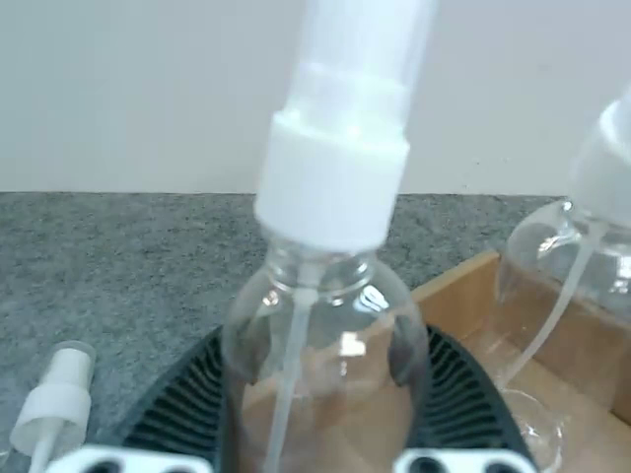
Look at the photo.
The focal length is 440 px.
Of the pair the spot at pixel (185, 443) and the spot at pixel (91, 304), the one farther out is the spot at pixel (91, 304).
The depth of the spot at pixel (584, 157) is 10cm.
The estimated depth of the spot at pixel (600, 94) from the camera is 27cm.
